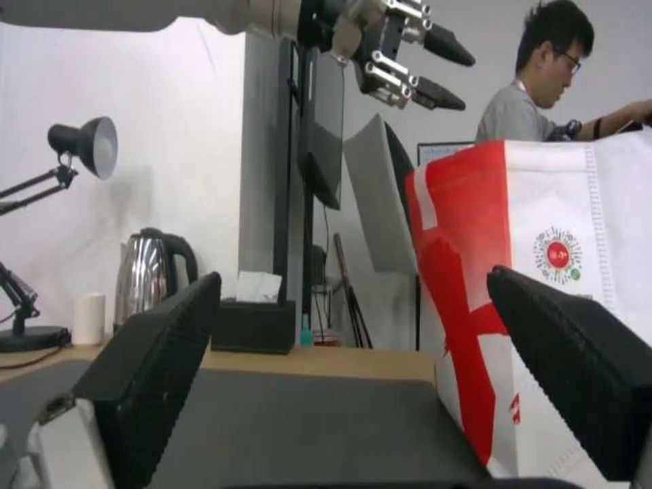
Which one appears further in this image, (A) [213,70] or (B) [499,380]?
(A) [213,70]

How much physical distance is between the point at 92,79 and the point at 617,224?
4.382 ft

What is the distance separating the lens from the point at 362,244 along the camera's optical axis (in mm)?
3595

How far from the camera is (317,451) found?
42.0 centimetres

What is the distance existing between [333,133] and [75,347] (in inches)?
37.87

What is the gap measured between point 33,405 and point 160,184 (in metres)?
0.611

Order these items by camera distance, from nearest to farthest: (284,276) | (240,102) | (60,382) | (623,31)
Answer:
(60,382), (240,102), (284,276), (623,31)

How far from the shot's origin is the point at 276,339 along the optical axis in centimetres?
85.4

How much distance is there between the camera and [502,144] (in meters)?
0.361

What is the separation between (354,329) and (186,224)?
7.994ft

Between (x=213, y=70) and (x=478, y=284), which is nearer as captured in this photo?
(x=478, y=284)

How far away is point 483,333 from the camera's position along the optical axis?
1.185 ft

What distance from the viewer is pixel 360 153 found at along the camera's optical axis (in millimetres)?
1982

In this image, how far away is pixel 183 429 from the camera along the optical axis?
0.460m

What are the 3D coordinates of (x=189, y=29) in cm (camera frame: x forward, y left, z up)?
(101.7, 43.2, 50.8)

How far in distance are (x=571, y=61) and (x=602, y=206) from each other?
1183mm

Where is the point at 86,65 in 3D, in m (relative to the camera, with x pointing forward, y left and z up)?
(1.055, 0.784, 0.442)

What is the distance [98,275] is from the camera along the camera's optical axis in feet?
3.385

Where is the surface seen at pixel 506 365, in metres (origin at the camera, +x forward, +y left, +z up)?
(0.340, -0.184, -0.091)

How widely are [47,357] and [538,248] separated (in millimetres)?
962

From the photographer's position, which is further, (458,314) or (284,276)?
(284,276)

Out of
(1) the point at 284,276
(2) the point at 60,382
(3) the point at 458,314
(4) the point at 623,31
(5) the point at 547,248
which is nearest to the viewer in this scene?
(5) the point at 547,248

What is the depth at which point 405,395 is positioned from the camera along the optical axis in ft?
2.006
